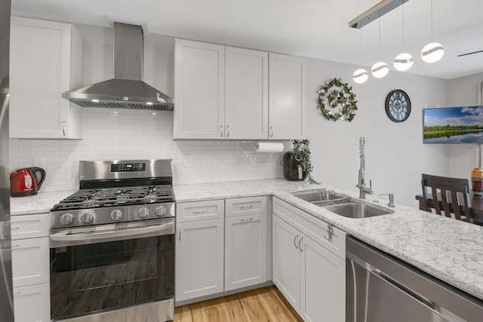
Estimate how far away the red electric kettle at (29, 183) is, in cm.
199.1
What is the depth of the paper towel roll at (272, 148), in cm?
281.4
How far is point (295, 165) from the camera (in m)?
2.932
